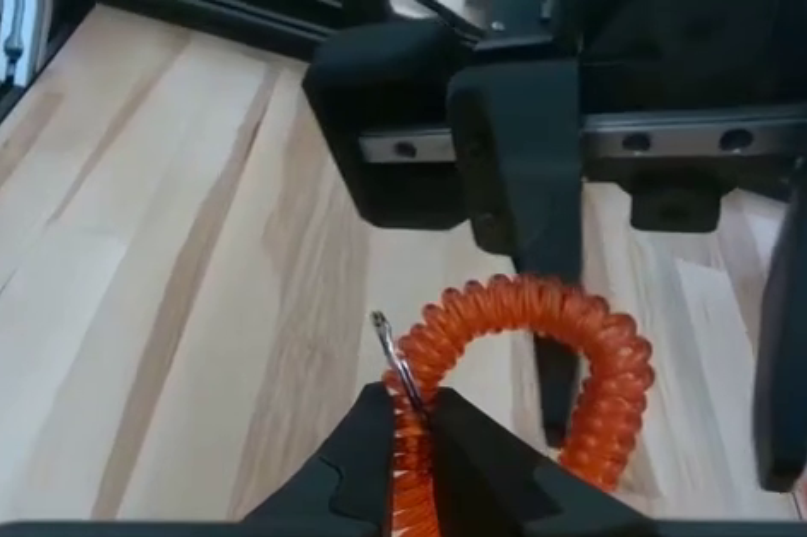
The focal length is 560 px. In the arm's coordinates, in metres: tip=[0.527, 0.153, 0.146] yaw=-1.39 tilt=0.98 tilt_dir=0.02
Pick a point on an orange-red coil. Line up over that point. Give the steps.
Orange-red coil: at (524, 301)
Where the gripper would land: (411, 406)
Error right in the picture ≈ 0.013 m
Error up in the picture ≈ 0.010 m
Picture right, in the arm's axes = (cos(yaw), sin(yaw)) = (cos(-1.39), sin(-1.39)) = (0.180, -0.984)
Picture up, in the arm's axes = (-sin(yaw), cos(yaw)) = (0.984, 0.180)
Move = error right · picture right + error up · picture up = 0.013 · (0.180, -0.984) + 0.010 · (0.984, 0.180) = (0.012, -0.011) m
Goal = tip + move = (0.527, 0.153) + (0.012, -0.011) = (0.539, 0.142) m
Length of the move = √(0.012² + (-0.011)²) = 0.016 m
Already lined up (within 0.02 m)? 0.016 < 0.02, so yes
